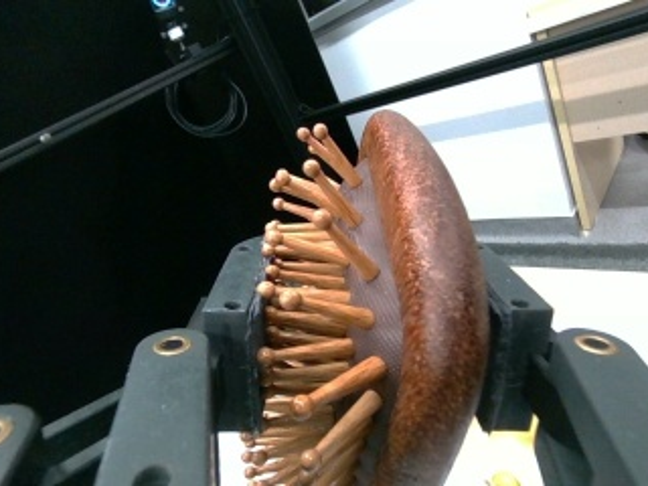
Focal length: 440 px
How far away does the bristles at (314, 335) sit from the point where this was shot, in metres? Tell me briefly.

Looks like 0.09 m.

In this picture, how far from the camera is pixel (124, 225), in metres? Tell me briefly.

Roughly 1.30 m from the viewpoint.

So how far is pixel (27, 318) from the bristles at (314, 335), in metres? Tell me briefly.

Estimated: 1.31 m.

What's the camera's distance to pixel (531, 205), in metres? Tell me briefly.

Somewhere near 1.51 m.

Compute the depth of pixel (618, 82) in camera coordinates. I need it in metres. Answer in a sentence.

It's about 1.18 m away.

